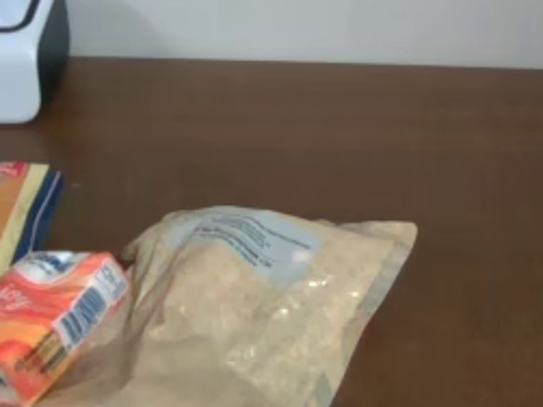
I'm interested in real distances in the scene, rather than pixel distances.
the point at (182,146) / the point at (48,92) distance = 127 millimetres
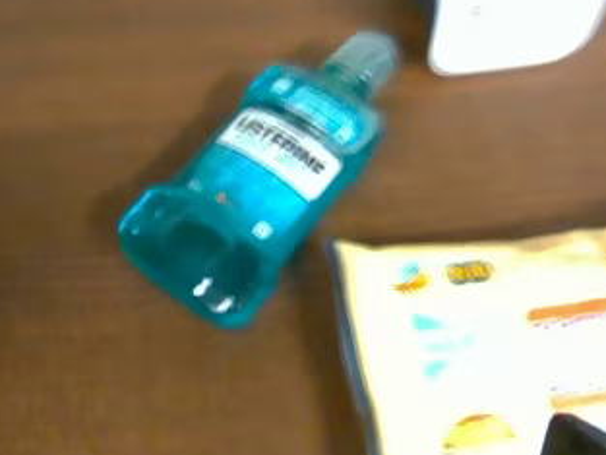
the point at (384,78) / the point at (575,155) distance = 111 millimetres
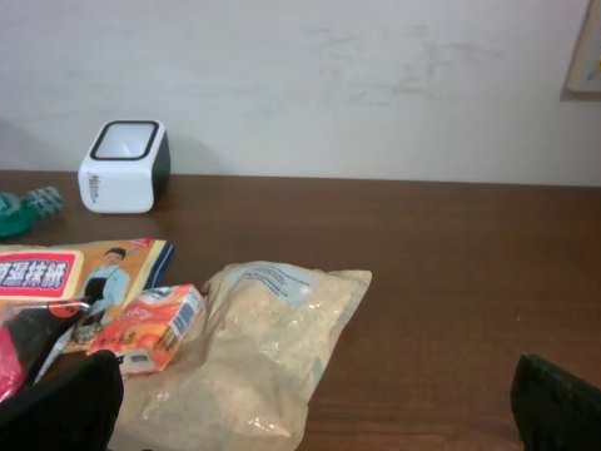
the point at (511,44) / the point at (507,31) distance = 17 millimetres
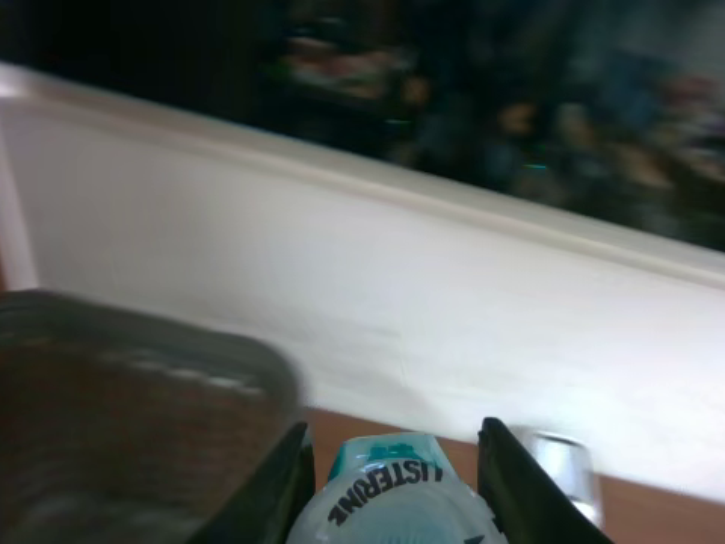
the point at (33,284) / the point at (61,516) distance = 340 millimetres
